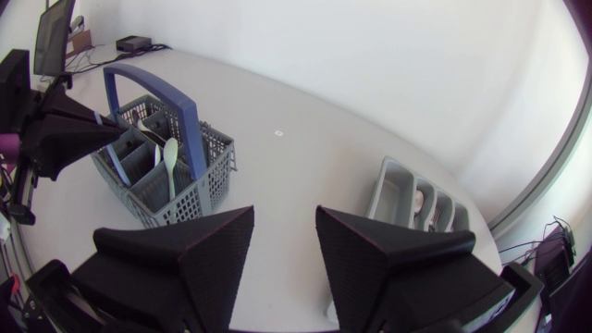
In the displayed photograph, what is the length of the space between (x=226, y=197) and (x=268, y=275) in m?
0.149

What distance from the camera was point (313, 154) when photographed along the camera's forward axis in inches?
18.84

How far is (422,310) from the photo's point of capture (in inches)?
1.31

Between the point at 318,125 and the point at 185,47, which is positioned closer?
the point at 318,125

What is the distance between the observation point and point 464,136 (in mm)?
534

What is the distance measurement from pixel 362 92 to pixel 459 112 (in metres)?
0.348

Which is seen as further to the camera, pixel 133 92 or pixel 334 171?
pixel 133 92

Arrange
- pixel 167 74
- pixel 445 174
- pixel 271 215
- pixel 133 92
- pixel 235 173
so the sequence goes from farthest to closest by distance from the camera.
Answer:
pixel 167 74 > pixel 445 174 > pixel 133 92 > pixel 235 173 > pixel 271 215

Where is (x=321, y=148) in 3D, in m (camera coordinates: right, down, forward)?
(0.081, -0.018, 0.500)

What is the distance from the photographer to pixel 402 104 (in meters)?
0.591

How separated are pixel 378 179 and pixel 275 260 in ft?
0.803

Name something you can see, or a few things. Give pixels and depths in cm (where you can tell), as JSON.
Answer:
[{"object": "organizer", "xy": [416, 198]}, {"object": "white spoon", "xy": [171, 157], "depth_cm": 22.6}, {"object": "basket", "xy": [199, 180], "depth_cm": 21.9}]

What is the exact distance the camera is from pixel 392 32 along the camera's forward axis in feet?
1.582

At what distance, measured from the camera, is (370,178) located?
462mm

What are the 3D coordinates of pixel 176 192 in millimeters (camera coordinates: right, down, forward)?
(-152, 50, 256)

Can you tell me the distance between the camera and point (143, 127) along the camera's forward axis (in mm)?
270

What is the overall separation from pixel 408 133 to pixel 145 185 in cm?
73.1

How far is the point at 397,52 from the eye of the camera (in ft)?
1.672
